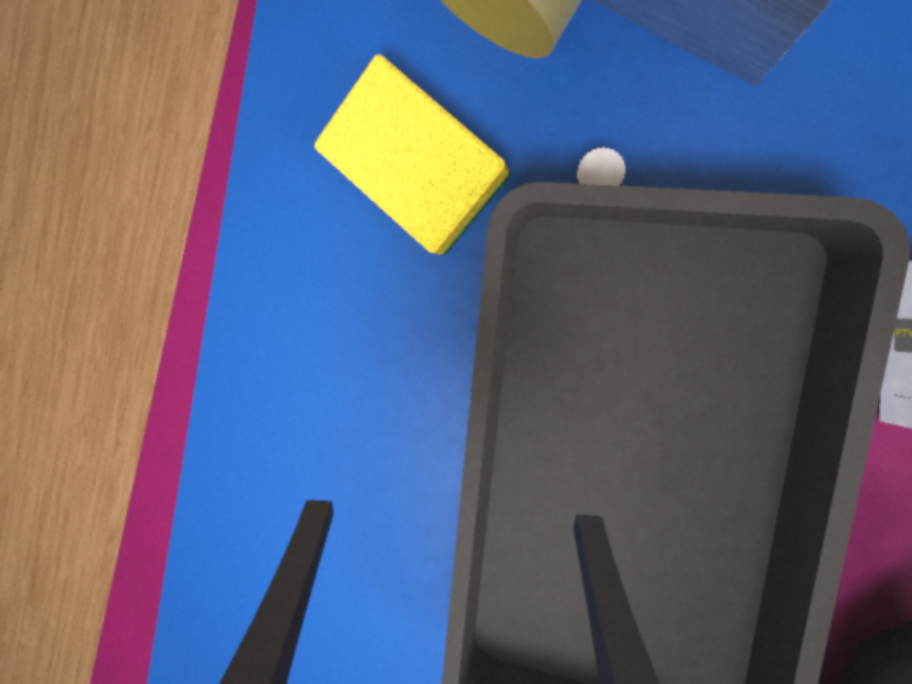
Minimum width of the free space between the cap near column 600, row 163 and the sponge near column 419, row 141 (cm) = 3.3
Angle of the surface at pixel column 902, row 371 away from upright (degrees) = 25
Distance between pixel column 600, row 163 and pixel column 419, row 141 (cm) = 8.7
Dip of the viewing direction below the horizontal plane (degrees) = 75
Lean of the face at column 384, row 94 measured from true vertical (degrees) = 90
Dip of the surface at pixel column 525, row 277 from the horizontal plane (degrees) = 0
